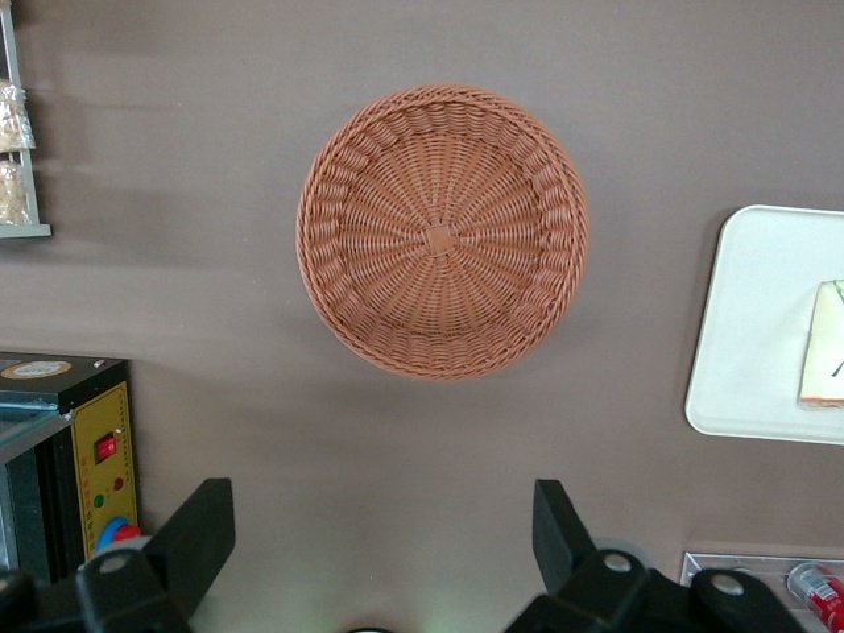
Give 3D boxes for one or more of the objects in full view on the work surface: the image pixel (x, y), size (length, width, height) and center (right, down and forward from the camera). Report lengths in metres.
- round wicker basket: [442, 231], [0.283, 0.282, 0.057], [0.020, -0.081, 0.539] m

